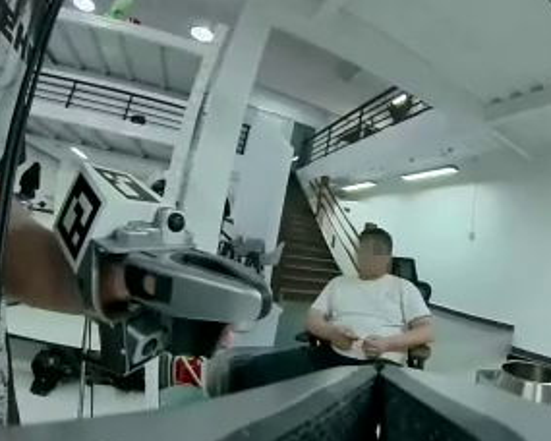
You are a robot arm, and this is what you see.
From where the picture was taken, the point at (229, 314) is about 0.6 ft away.
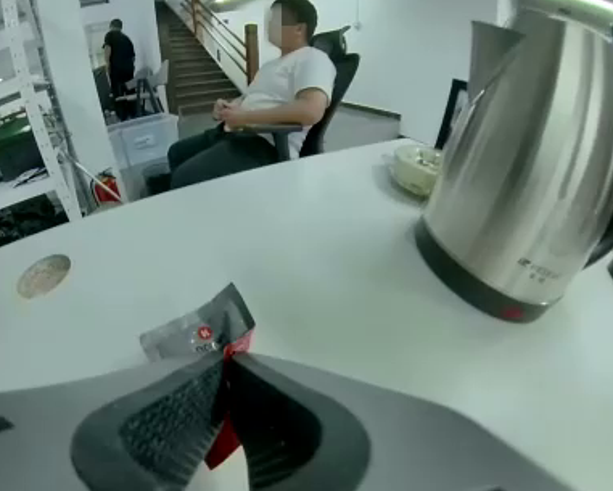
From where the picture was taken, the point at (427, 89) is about 9.4 ft away.
